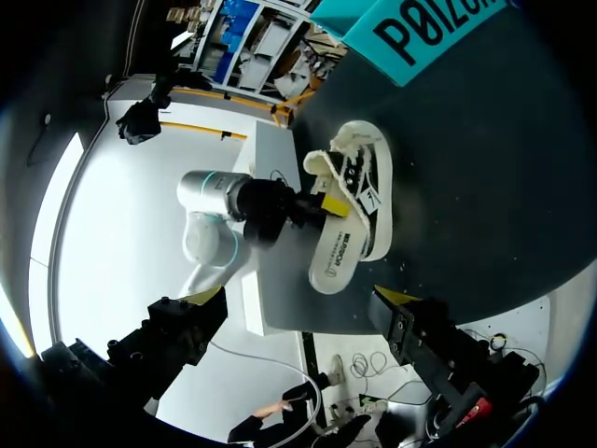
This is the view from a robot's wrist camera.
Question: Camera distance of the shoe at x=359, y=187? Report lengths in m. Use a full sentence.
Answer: The depth of the shoe at x=359, y=187 is 0.274 meters.

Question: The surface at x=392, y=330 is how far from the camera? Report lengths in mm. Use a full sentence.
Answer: In this image, the depth of the surface at x=392, y=330 is roughly 78 millimeters.

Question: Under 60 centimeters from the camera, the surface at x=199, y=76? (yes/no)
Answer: No.

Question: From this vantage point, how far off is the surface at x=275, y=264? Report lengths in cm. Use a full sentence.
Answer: Seen from the camera, the surface at x=275, y=264 lies at a depth of 67.3 centimeters.

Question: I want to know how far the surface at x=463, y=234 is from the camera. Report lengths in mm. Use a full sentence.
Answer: In camera coordinates, the surface at x=463, y=234 has a depth of 190 millimeters.

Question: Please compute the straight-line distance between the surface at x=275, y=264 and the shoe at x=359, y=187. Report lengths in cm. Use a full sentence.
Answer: From the surface at x=275, y=264 to the shoe at x=359, y=187 it is 47.7 centimeters.

